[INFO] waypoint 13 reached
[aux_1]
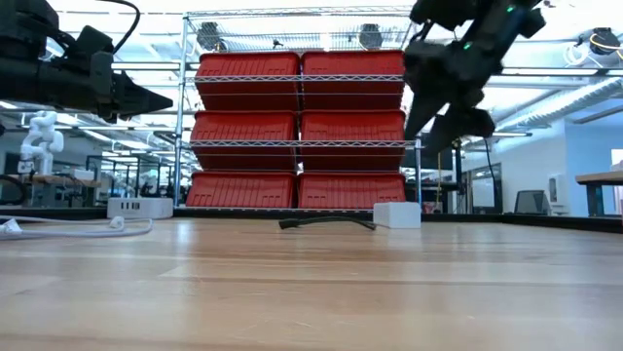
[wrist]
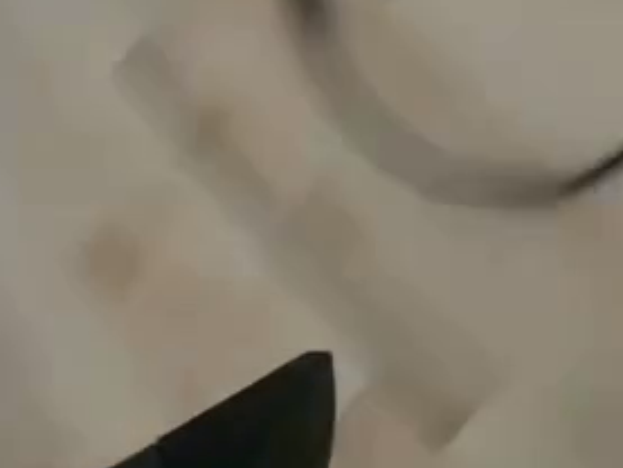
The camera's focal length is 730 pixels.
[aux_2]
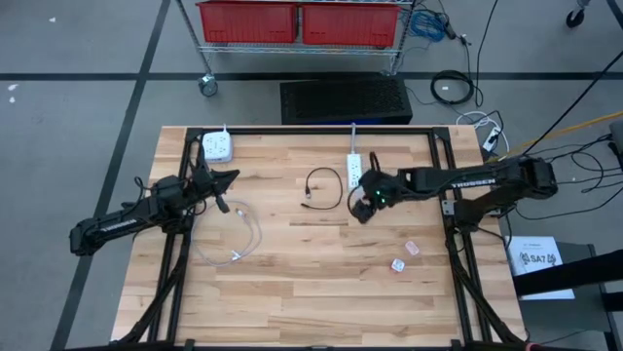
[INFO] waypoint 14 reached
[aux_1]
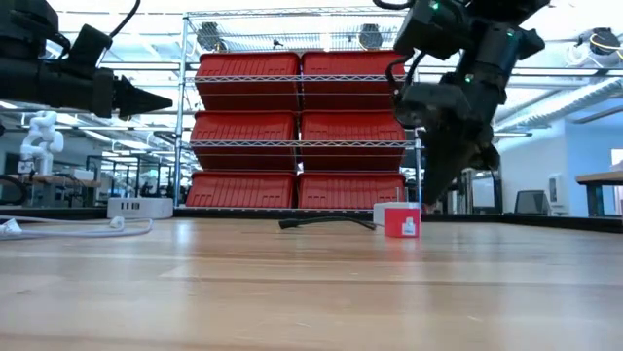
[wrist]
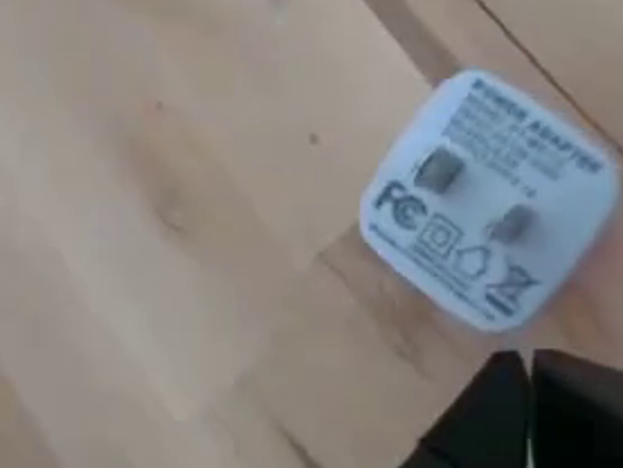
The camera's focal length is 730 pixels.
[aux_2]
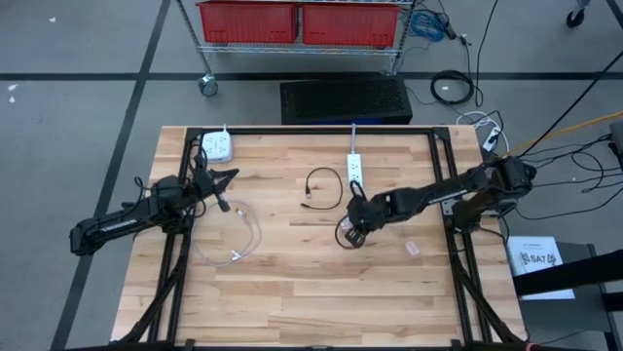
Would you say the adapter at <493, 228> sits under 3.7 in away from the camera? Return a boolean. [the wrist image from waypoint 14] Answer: false
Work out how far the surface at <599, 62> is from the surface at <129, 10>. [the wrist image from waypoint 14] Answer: 4.2 in
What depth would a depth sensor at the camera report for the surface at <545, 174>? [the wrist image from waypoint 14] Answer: 5.4 in
